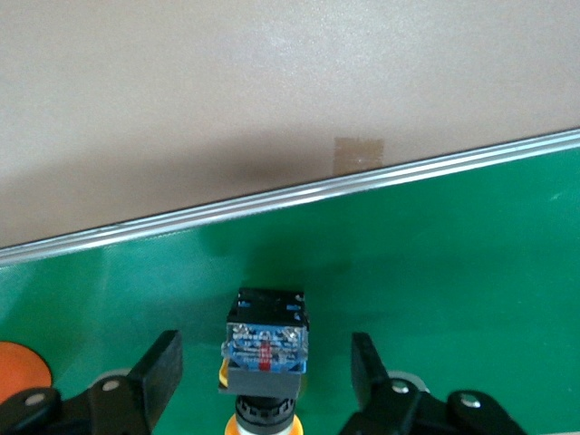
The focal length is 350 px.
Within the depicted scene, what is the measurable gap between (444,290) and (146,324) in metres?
0.15

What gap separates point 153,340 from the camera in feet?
0.60

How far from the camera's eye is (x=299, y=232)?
0.16m

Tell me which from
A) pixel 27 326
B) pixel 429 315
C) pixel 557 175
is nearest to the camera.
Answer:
pixel 557 175

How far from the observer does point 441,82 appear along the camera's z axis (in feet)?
0.64

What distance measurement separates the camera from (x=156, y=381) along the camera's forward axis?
0.12m

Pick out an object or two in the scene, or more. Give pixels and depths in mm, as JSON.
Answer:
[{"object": "orange-capped button", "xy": [265, 337], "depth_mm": 150}]

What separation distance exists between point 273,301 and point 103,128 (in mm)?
154

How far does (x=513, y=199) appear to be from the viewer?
146mm

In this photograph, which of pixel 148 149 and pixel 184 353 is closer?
pixel 184 353

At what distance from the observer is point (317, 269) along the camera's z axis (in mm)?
163

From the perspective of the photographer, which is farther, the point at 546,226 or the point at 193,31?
the point at 193,31

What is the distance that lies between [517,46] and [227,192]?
0.18 meters

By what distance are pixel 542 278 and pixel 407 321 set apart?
2.47 inches

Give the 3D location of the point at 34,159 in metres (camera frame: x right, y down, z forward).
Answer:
(-0.169, -0.039, 0.227)

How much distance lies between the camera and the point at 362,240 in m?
0.16

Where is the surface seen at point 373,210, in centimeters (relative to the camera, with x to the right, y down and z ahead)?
(3.5, -0.4, 15.2)

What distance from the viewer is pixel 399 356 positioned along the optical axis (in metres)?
0.17
